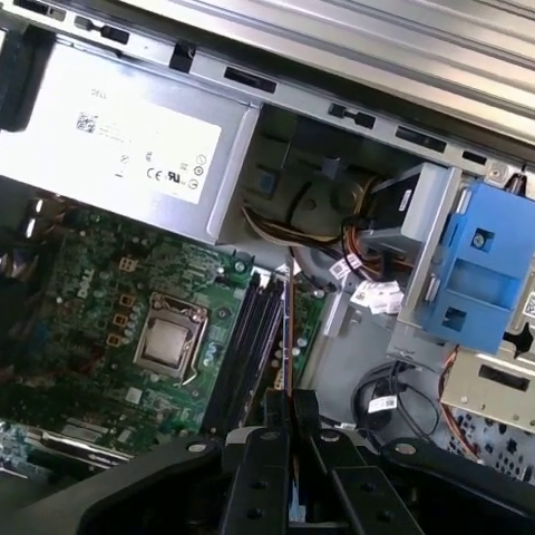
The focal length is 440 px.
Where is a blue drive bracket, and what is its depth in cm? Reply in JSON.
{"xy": [490, 242], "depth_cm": 22.7}
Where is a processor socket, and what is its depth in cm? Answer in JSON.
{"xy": [168, 346], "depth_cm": 38.0}
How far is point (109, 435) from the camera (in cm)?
33.5
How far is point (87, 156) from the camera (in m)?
0.234
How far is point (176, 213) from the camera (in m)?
0.236
